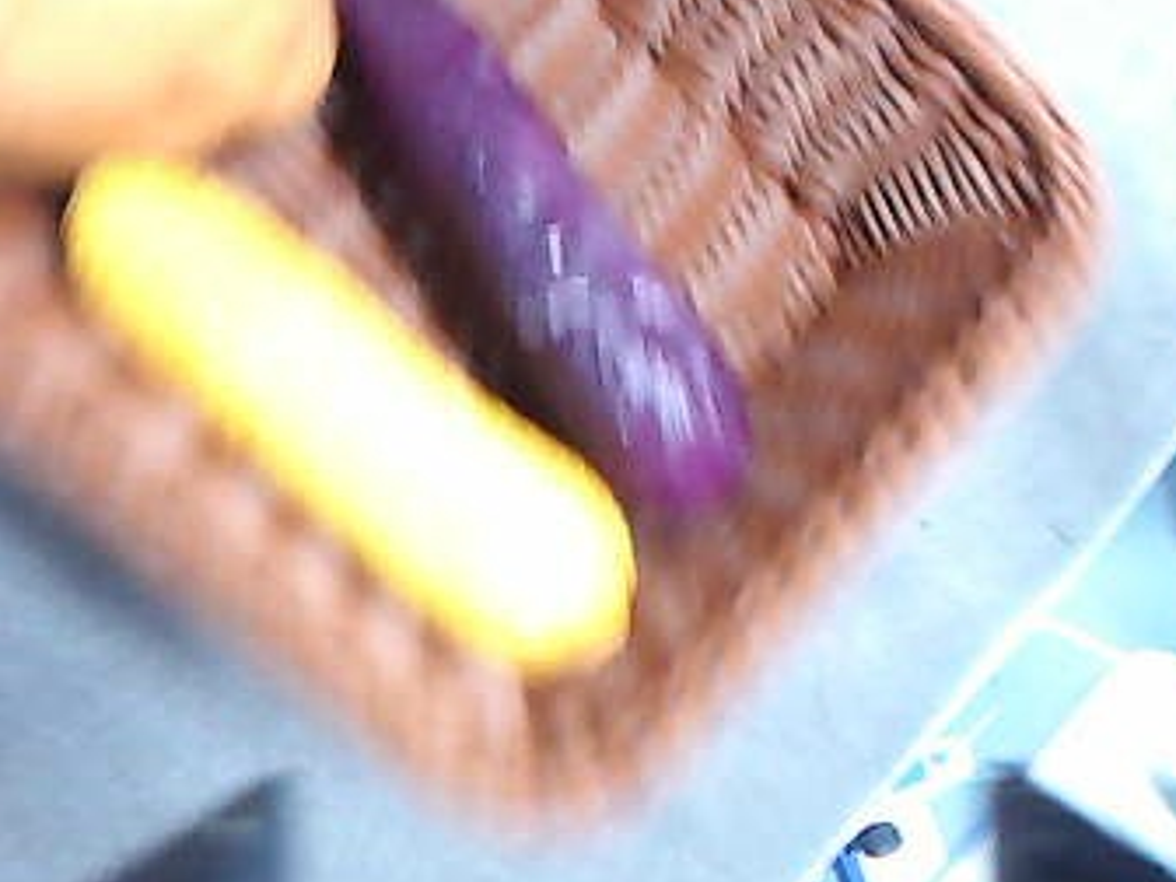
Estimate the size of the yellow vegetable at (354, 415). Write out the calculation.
Physical span ≈ 13.5 cm
Endpoints: (77, 189), (624, 636)
Span in pixels = √((624 − 77)² + (636 − 189)²) = 706 px
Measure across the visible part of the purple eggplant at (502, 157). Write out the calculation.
Physical span ≈ 3.1 cm
Endpoints: (432, 208), (552, 123)
Span in pixels = √((552 − 432)² + (208 − 123)²) = 147 px
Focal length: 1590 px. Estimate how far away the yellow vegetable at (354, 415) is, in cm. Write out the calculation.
Distance from the camera = focal length × physical span / span in pixels = 1590 × 13.5 / 706 = 30.4 cm
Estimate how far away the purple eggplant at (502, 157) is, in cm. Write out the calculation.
Distance from the camera = focal length × physical span / span in pixels = 1590 × 3.1 / 147 = 33.5 cm
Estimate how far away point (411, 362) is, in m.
0.313
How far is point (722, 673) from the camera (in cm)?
29.1
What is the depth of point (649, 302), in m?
0.321
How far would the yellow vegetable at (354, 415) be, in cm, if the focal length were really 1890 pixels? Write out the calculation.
Distance from the camera = focal length × physical span / span in pixels = 1890 × 13.5 / 706 = 36.1 cm
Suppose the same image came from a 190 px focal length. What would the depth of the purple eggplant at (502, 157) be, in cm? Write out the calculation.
Distance from the camera = focal length × physical span / span in pixels = 190 × 3.1 / 147 = 4.0 cm
